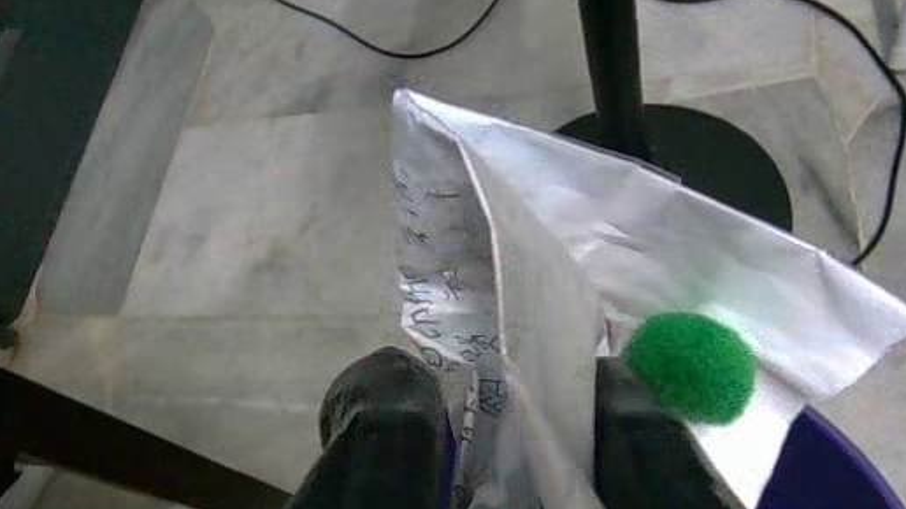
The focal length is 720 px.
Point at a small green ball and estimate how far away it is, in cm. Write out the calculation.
Location: (690, 360)
Opposite edges: (633, 338), (751, 392)
Size in the image = √((751 − 633)² + (392 − 338)²) = 130 px
Real size ≈ 1.7 cm
Depth = focal length × real size / size in the image = 720 × 1.7 / 130 = 9.4 cm
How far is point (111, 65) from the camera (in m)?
1.056
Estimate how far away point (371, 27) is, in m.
0.937
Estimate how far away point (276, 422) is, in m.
0.775
